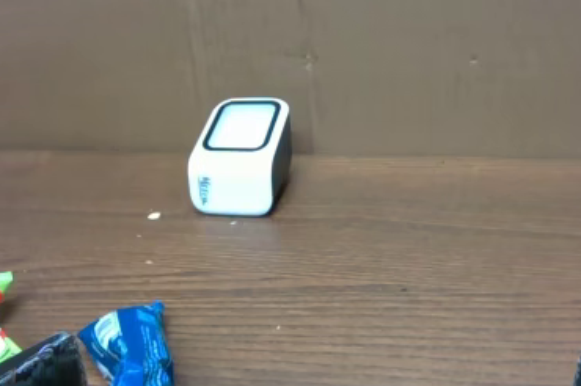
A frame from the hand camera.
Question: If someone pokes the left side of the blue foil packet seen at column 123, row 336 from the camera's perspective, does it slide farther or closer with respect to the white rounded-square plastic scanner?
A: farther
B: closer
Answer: B

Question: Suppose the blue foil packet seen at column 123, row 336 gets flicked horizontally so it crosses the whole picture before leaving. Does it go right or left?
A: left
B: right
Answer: B

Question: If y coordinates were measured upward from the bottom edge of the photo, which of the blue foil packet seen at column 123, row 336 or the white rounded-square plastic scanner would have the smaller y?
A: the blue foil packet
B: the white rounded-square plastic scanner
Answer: A

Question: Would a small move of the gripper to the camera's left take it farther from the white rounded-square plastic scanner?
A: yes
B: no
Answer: B

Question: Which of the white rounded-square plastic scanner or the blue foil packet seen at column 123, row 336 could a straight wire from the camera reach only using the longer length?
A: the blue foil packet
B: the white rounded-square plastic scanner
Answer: B

